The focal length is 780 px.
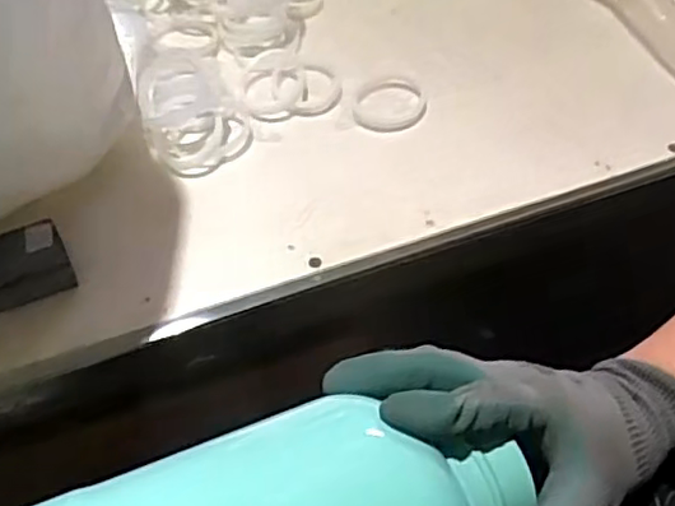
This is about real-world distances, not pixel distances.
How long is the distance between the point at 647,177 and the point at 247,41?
0.389 m

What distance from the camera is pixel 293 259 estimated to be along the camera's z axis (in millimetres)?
592

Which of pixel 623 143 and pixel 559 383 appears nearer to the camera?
pixel 559 383

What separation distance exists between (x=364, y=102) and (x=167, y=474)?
0.462 m

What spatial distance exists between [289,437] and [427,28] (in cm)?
55.2

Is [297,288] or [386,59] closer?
[297,288]

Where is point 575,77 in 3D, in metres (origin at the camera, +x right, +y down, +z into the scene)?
(0.228, -0.168, 0.764)

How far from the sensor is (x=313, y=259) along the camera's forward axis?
59.0 centimetres

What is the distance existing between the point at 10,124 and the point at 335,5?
1.400ft

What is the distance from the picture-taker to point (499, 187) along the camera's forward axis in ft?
2.117

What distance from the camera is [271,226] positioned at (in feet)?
2.006

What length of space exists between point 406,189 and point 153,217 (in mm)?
220

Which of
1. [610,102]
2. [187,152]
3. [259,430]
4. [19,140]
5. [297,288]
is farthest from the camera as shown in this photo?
[610,102]

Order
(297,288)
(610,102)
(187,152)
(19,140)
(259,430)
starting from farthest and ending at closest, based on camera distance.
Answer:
(610,102)
(187,152)
(297,288)
(19,140)
(259,430)

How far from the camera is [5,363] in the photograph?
0.524 meters

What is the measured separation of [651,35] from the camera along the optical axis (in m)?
0.791

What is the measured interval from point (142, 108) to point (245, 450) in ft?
1.339

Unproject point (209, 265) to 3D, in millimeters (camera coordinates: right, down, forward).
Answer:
(-96, 10, 581)

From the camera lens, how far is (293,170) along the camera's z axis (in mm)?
659

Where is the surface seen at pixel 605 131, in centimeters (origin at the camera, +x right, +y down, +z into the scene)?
(23.8, -10.7, 70.2)

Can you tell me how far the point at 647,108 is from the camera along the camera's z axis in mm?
722

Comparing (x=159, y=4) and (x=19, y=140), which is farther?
(x=159, y=4)

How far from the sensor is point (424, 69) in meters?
0.759
